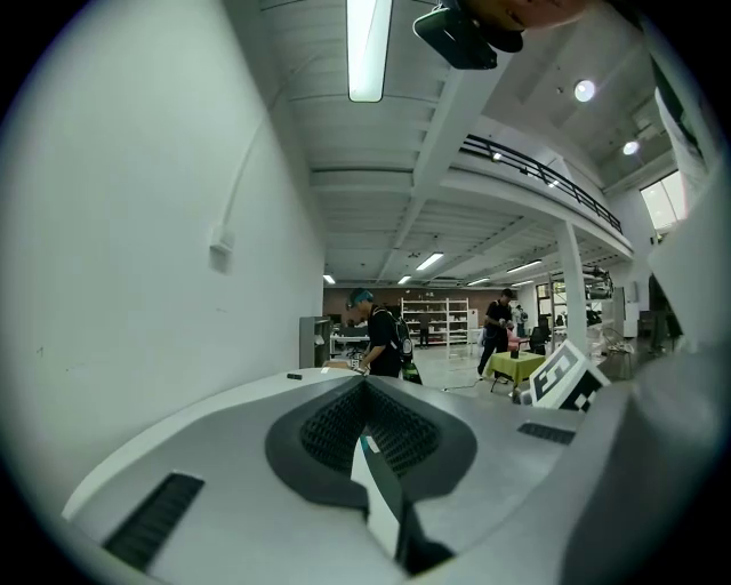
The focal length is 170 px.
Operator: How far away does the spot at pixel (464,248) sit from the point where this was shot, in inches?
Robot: 140.7 inches
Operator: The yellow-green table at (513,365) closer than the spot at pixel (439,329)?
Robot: Yes
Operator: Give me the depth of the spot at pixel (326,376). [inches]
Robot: 31.6 inches
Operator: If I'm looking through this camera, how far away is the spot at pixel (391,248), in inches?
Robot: 135.1 inches
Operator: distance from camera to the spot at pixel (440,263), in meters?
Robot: 4.147 meters
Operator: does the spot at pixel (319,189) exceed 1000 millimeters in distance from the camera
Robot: Yes
